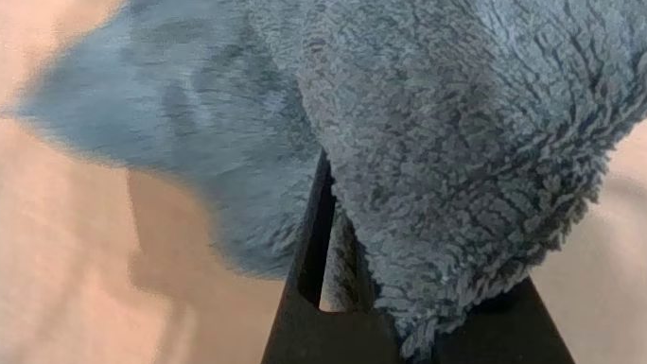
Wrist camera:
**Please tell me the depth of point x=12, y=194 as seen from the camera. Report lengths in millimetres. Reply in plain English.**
Point x=12, y=194 appears at a camera distance of 198 mm.

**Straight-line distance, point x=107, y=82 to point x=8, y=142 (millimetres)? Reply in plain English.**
Between point x=107, y=82 and point x=8, y=142, the distance is 50 mm.

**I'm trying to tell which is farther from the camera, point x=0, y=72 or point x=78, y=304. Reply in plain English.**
Of the two, point x=0, y=72 and point x=78, y=304, the farther is point x=78, y=304.

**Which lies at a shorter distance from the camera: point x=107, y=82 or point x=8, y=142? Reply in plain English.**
Looking at point x=107, y=82 and point x=8, y=142, what sits nearer the lens is point x=107, y=82.

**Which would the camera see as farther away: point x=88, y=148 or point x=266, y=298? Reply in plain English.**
Of point x=88, y=148 and point x=266, y=298, the more remote from the camera is point x=266, y=298.

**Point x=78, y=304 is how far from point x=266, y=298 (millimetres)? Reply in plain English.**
Point x=266, y=298 and point x=78, y=304 sit about 65 mm from each other.

